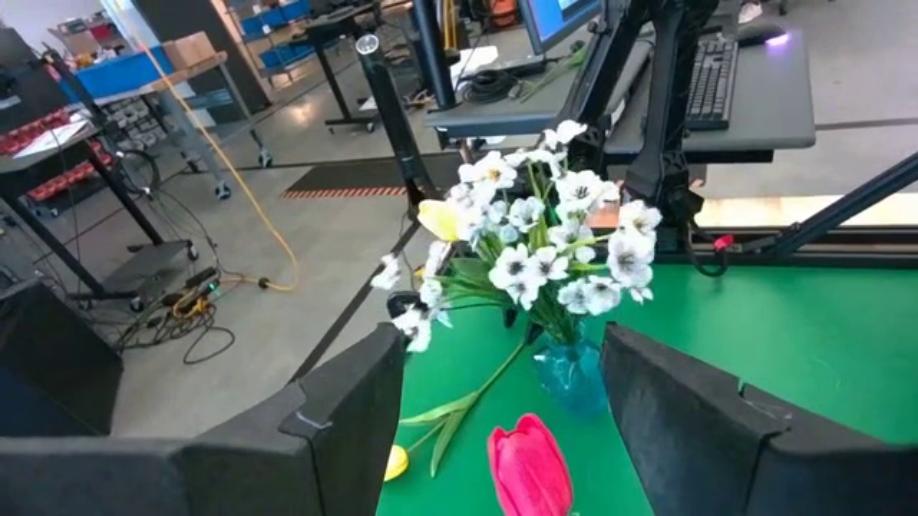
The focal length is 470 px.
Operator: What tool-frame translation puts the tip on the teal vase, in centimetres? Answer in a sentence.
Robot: I'd say 10.1 cm to the right, 22.2 cm down and 32.9 cm forward.
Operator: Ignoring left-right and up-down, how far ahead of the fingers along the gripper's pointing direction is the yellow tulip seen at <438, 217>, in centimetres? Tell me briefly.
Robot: Roughly 27.0 cm ahead of the tips.
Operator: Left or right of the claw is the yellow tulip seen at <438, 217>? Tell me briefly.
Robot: Left.
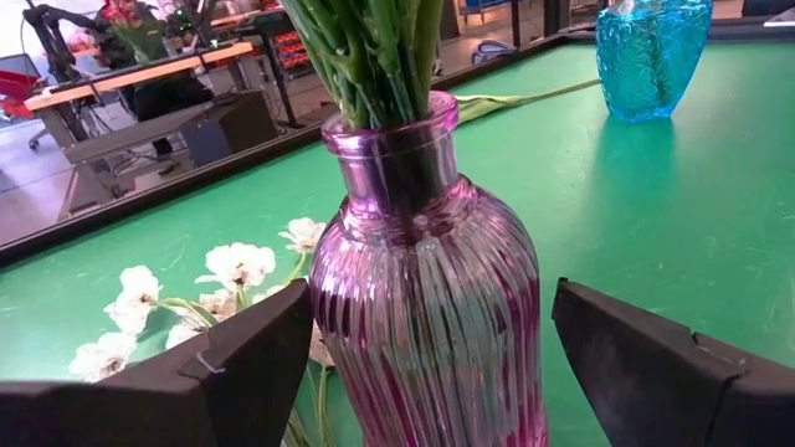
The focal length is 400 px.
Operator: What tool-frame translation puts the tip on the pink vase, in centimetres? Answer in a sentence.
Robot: I'd say 0.5 cm to the left, 1.4 cm up and 1.8 cm back.
